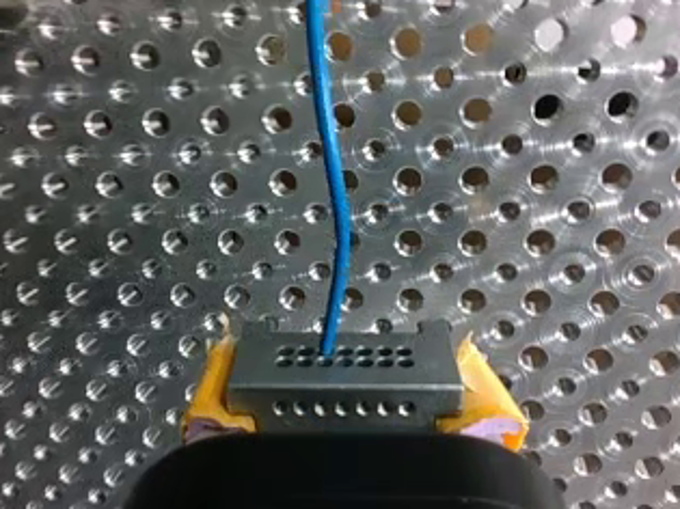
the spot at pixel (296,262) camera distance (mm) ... 217
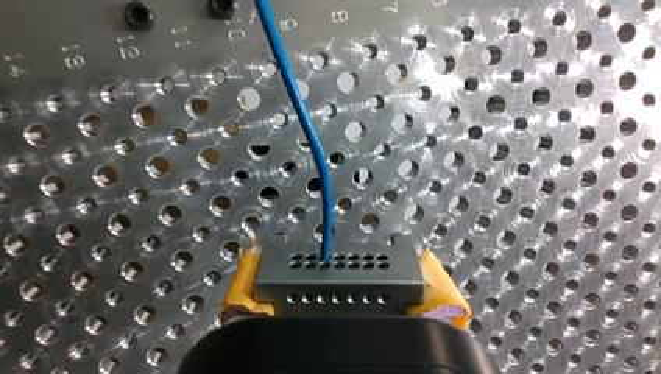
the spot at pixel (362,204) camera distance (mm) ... 200
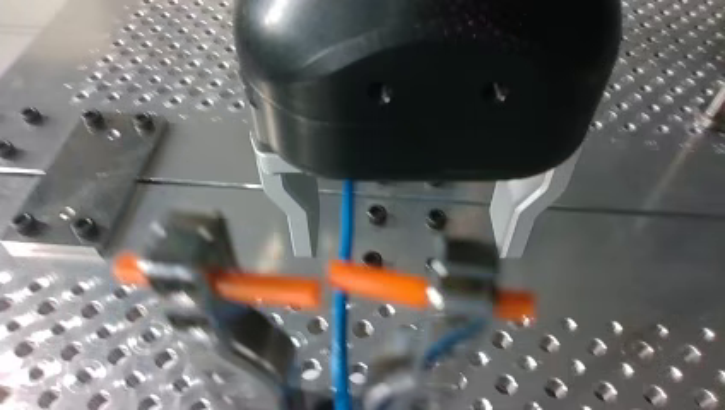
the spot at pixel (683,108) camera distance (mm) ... 330
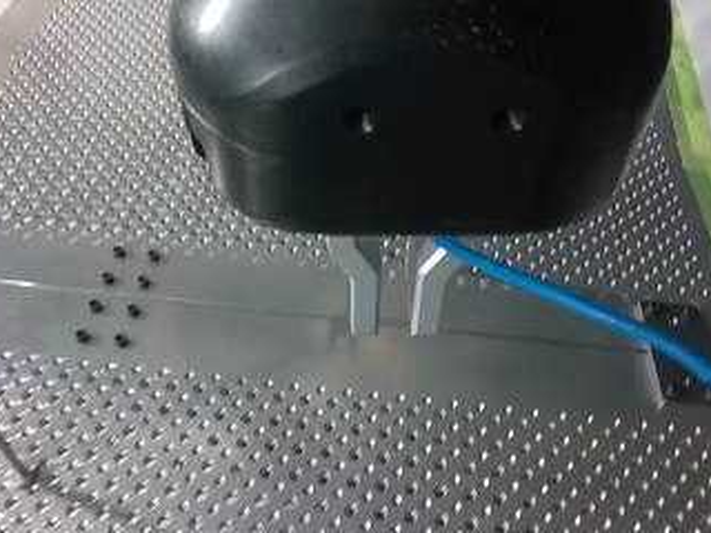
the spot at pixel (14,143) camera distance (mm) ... 668
